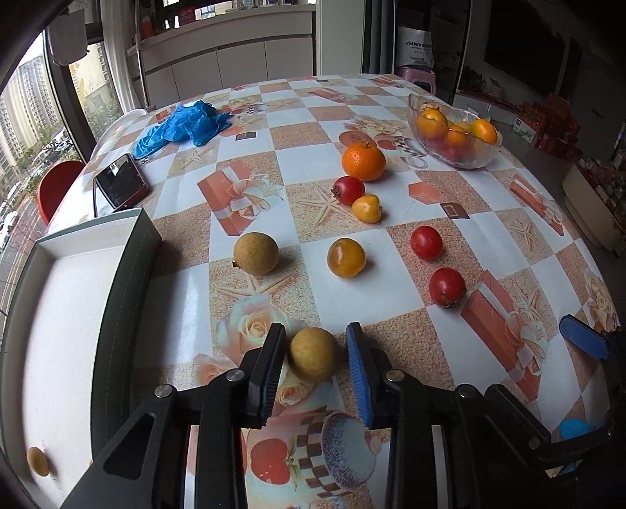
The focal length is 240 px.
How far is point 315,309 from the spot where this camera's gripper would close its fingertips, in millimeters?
13

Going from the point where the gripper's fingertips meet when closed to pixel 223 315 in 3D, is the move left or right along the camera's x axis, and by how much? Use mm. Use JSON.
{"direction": "left", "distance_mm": 54}

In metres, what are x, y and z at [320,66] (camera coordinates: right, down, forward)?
(0.029, -1.205, 1.077)

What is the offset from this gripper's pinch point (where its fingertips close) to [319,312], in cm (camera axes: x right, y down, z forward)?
(0.2, -0.9, 0.6)

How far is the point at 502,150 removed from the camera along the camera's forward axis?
0.257 metres

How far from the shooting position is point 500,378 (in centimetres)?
10.7

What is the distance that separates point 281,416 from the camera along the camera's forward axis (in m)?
0.105

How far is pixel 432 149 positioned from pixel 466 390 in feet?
0.804

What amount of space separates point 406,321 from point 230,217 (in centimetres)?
14.7

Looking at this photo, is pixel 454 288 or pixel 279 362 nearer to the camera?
pixel 279 362

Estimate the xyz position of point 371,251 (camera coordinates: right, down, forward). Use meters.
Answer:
(0.037, -0.011, 0.159)

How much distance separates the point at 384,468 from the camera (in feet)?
0.285

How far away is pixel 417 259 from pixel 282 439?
13.8 centimetres

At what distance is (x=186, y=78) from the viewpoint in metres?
0.962

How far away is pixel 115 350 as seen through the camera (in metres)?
0.098

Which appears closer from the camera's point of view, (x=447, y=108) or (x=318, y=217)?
(x=318, y=217)

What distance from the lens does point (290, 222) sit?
0.573 ft

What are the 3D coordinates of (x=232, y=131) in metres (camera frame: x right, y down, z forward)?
(-0.110, -0.179, 0.268)

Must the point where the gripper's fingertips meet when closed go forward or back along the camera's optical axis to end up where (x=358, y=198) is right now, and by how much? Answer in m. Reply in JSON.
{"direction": "forward", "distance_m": 0.042}

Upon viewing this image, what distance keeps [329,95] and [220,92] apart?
0.260 meters

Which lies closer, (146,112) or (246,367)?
(246,367)

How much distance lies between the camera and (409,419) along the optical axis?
5.6cm

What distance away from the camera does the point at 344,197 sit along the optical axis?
17.2 cm

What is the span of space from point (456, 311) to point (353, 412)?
0.289ft

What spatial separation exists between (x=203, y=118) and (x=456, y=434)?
37.5cm

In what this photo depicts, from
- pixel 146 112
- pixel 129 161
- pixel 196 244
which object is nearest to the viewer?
pixel 196 244

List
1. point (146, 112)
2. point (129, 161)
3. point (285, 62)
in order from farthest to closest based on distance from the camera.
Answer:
point (285, 62), point (146, 112), point (129, 161)
